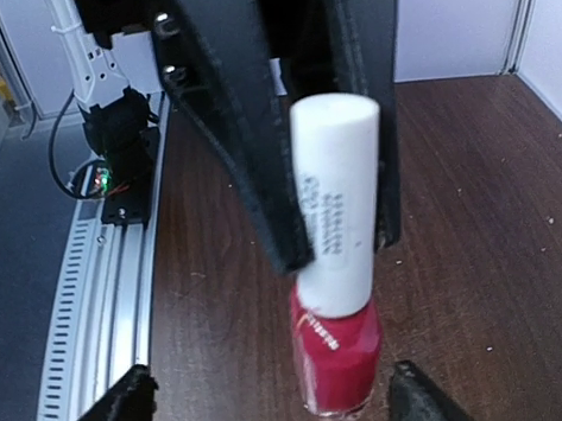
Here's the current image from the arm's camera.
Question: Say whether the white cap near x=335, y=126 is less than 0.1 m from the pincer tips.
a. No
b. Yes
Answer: b

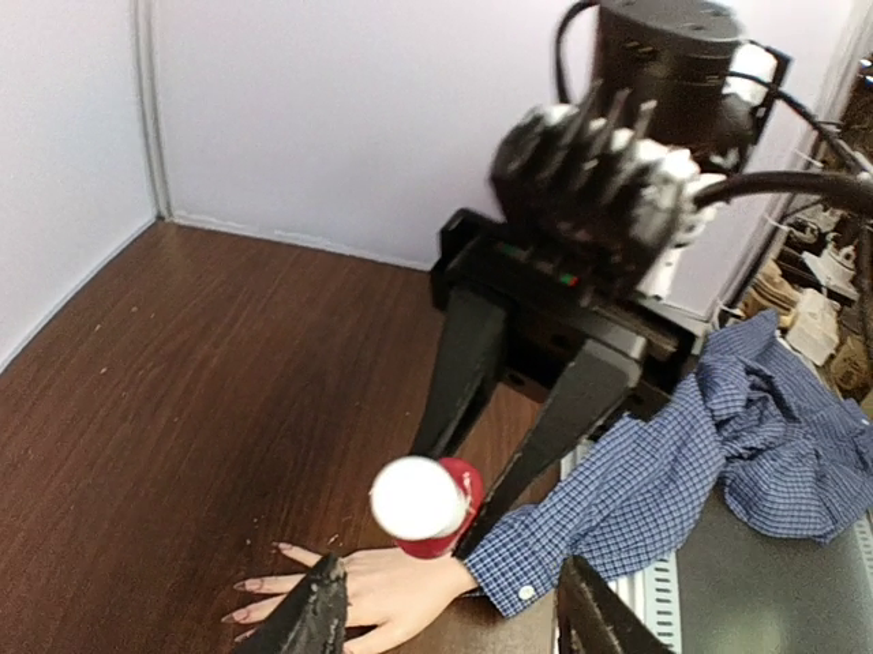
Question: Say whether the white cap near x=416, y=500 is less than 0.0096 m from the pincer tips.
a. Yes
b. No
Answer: b

